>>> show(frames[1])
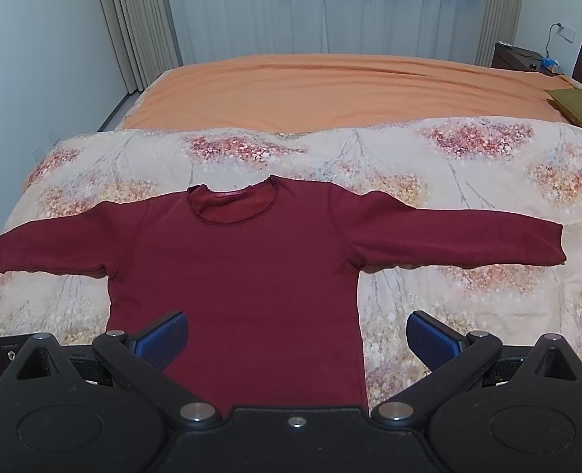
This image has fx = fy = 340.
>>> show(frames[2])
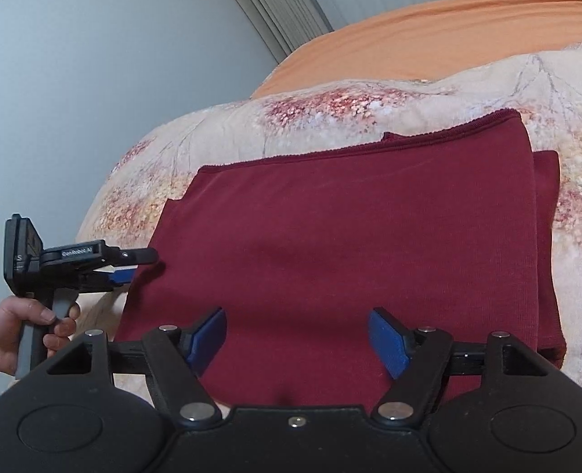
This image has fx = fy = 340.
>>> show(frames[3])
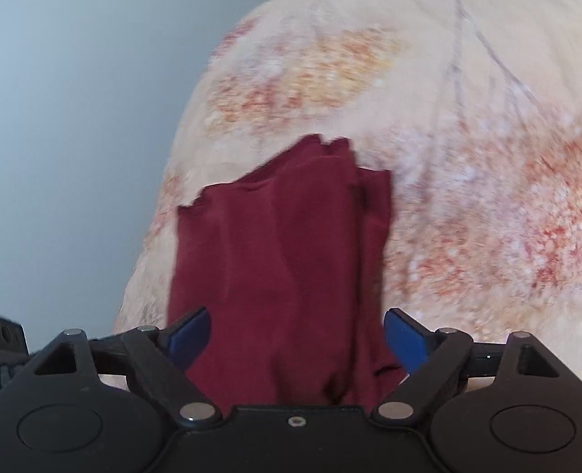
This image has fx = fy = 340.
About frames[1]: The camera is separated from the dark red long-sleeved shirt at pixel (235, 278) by 20.5 inches.
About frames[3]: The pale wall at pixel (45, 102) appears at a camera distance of 37.0 inches.
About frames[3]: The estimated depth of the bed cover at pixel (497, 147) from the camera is 7.5 inches.
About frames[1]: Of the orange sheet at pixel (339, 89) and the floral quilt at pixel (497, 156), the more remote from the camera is the orange sheet.
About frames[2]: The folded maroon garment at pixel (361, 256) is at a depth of 9.3 inches.
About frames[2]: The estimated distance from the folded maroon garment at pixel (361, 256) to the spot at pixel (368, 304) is 1.5 inches.
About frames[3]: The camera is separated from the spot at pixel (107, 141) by 44.9 inches.
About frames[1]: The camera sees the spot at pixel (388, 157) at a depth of 27.0 inches.
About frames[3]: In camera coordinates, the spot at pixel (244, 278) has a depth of 10.2 inches.
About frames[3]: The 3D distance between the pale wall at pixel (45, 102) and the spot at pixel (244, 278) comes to 48.9 inches.
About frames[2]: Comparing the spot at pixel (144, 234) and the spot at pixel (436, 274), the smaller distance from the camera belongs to the spot at pixel (436, 274).
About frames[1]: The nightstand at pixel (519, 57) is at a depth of 62.0 inches.
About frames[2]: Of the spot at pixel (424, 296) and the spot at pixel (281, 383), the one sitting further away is the spot at pixel (281, 383).
